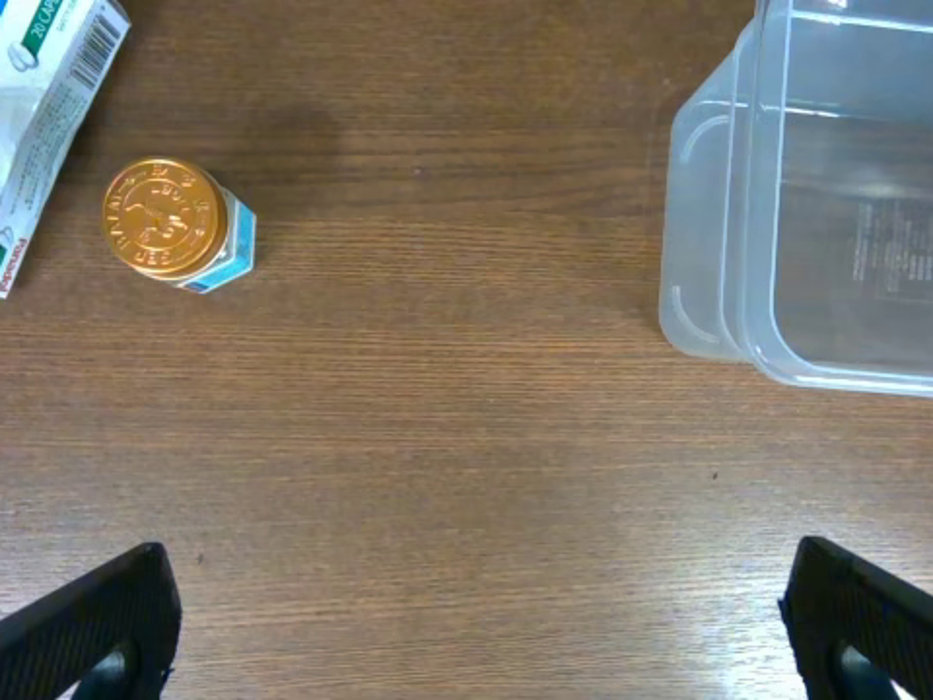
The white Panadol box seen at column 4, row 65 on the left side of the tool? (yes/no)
yes

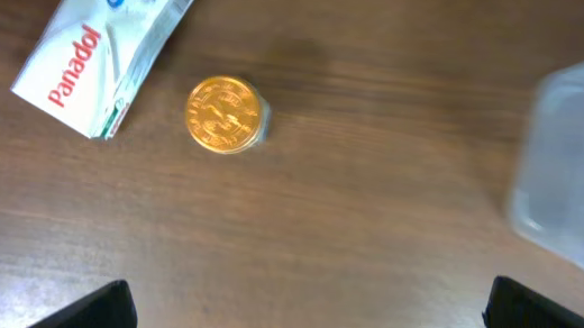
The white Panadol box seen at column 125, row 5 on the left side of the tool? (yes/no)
yes

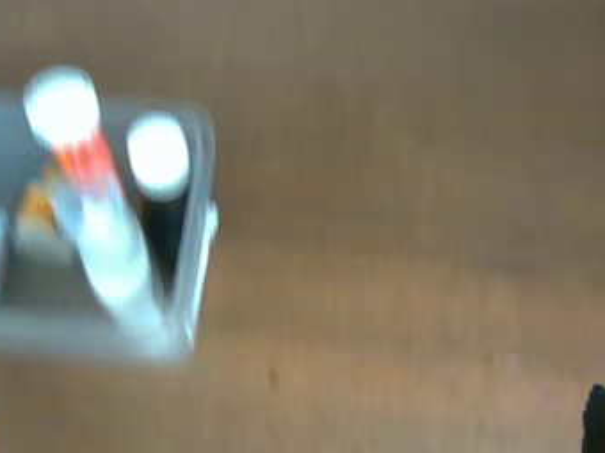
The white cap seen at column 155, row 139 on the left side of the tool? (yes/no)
yes

